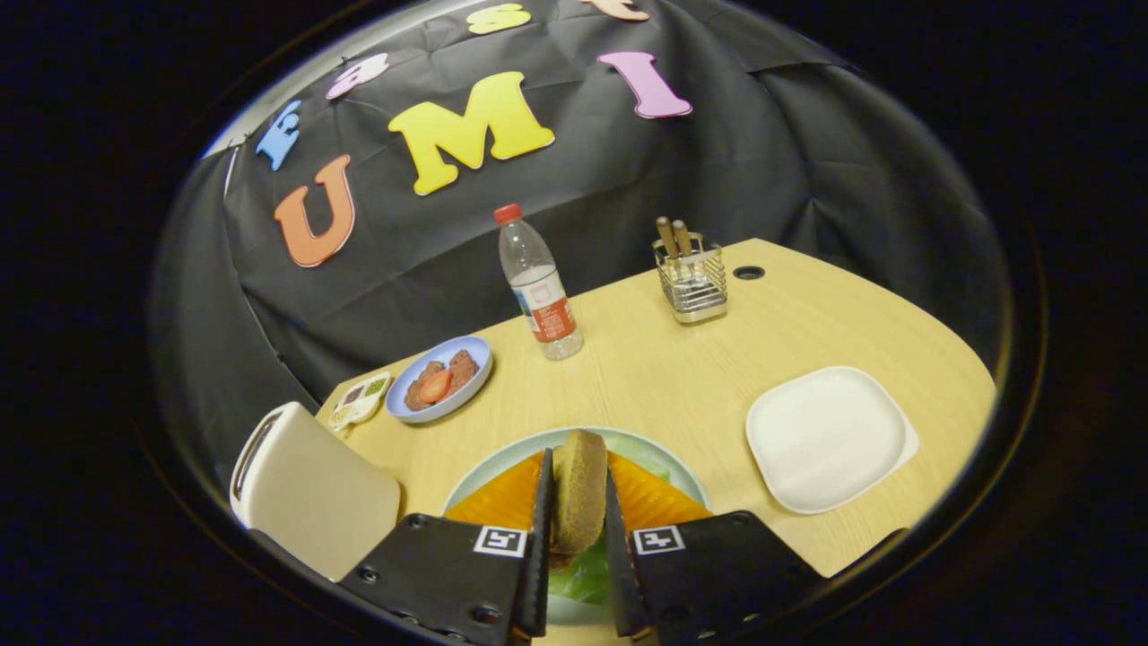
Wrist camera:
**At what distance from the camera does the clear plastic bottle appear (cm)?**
About 32.6 centimetres

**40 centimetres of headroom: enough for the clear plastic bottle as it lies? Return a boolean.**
True

